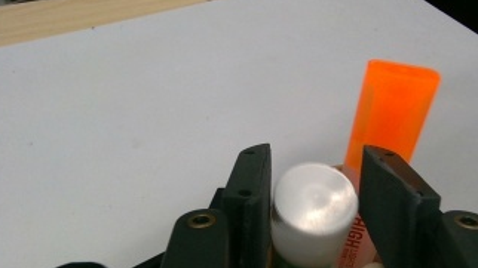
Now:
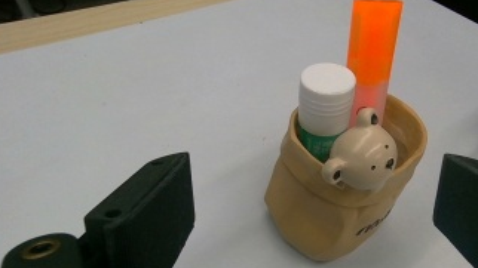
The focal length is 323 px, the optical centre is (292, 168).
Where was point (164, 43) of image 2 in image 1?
[119, 57]
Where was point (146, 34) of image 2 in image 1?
[98, 44]
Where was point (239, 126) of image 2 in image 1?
[205, 178]
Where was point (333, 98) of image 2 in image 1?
[321, 236]
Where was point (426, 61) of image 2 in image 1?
hidden
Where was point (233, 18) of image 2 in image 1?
[208, 25]
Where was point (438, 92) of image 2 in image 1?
[444, 129]
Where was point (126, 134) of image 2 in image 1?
[57, 189]
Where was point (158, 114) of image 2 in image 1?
[102, 160]
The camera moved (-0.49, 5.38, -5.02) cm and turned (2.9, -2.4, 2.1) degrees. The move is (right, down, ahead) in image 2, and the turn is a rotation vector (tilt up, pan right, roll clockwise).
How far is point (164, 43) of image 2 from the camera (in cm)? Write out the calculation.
Match in image 1: (119, 57)
Lens distortion: small
Corrected for the turn = (119, 57) rotated by (-2.9, 2.4, -2.1) degrees = (135, 83)
Disparity in y = 83 - 43 = 40 px
Pixels from centre = 83 - 168 = -85 px
Depth = (focal length * move down - pixels from centre * move ahead) / disparity = (323 * 5.38 - (-85) * (-5.02)) / 40 = (1737.74 - 426.7) / 40 = 1311.04 / 40 = 32.8 cm
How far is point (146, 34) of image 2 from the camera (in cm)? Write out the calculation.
Match in image 1: (98, 44)
Lens distortion: small
Corrected for the turn = (98, 44) rotated by (-2.9, 2.4, -2.1) degrees = (115, 72)
Disparity in y = 72 - 34 = 38 px
Pixels from centre = 72 - 168 = -96 px
Depth = (focal length * move down - pixels from centre * move ahead) / disparity = (323 * 5.38 - (-96) * (-5.02)) / 38 = (1737.74 - 481.92) / 38 = 1255.82 / 38 = 33.0 cm
